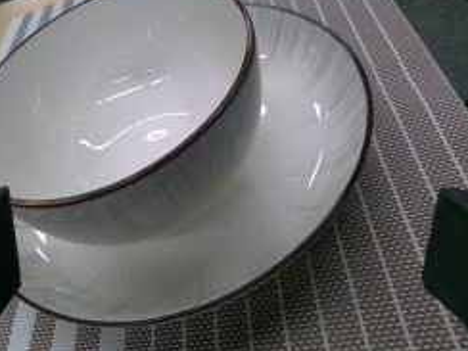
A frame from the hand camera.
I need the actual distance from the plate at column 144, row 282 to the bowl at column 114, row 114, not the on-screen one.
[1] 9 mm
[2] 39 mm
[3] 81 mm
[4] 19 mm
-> [3] 81 mm
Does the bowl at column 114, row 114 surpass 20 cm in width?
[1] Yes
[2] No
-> [2] No
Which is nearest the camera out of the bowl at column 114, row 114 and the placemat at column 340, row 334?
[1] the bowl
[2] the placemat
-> [2] the placemat
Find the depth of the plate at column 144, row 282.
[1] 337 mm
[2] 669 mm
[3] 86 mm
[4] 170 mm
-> [4] 170 mm
